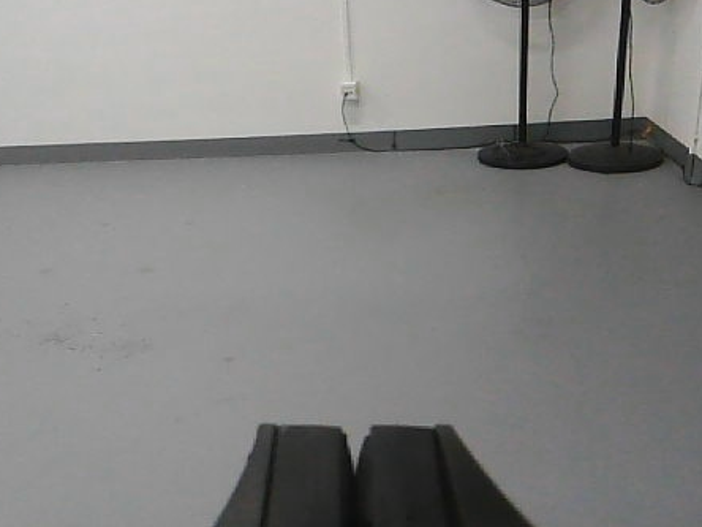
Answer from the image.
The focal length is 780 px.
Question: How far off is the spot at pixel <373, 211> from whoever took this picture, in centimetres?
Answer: Roughly 305.1 cm

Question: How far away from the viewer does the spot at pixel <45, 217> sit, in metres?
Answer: Roughly 3.239 m

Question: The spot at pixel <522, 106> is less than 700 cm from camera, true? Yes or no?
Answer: Yes

